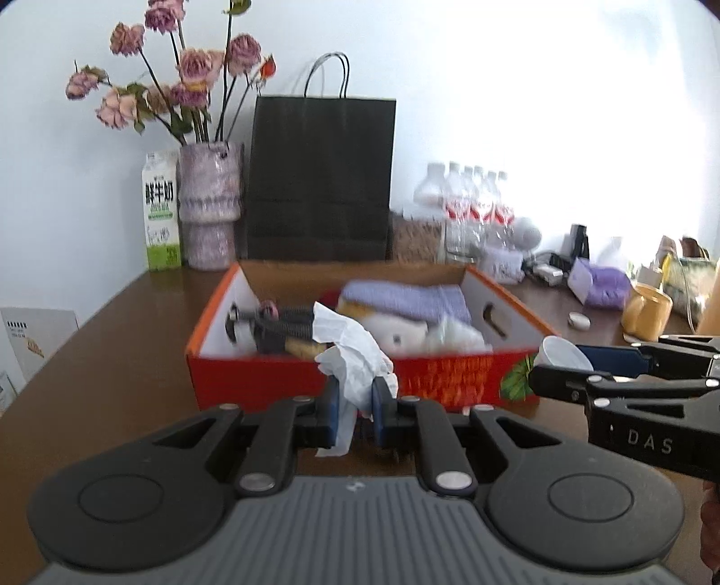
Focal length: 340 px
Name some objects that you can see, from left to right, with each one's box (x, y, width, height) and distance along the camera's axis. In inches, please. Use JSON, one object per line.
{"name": "dried pink rose", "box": [96, 87, 41, 43], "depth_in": 14.2}
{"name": "milk carton", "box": [142, 152, 39, 118], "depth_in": 21.2}
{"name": "dried pink rose", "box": [145, 84, 33, 30], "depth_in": 18.3}
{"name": "dried pink rose", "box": [171, 82, 37, 27], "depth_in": 15.3}
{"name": "dried pink rose", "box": [177, 49, 48, 43], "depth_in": 14.6}
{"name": "marbled flower vase", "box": [179, 142, 65, 128], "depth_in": 20.8}
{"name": "red cardboard box", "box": [186, 261, 369, 151], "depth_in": 8.9}
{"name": "dried pink rose", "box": [228, 34, 33, 42], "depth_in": 15.4}
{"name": "black paper bag", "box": [245, 96, 151, 165], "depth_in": 22.4}
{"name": "purple folded cloth", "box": [342, 280, 130, 44], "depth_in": 14.9}
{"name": "white plush toy", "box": [357, 313, 71, 45], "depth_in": 12.6}
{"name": "clear plastic bottle", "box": [413, 162, 35, 47], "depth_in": 27.1}
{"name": "clear plastic bottle", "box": [444, 162, 34, 101], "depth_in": 25.7}

